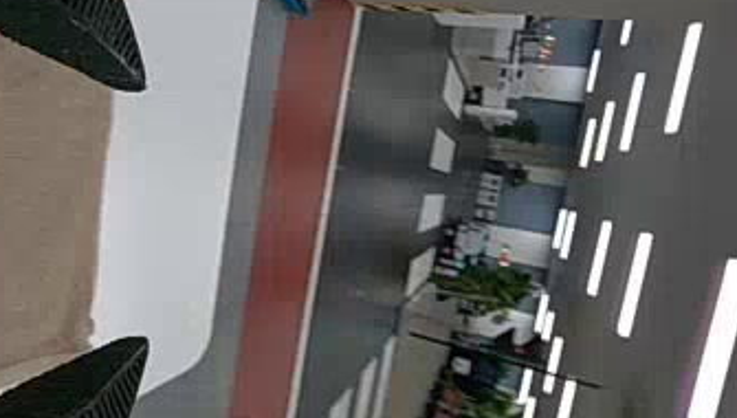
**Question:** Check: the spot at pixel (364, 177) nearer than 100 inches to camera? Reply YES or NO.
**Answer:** NO

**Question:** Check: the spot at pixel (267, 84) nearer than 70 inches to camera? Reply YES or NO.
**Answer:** NO

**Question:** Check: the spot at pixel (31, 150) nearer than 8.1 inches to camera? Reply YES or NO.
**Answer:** NO

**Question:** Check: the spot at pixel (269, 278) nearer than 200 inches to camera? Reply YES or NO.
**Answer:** YES

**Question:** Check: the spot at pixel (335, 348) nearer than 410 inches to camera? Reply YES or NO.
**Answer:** YES

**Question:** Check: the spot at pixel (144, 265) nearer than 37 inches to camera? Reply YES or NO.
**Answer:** YES

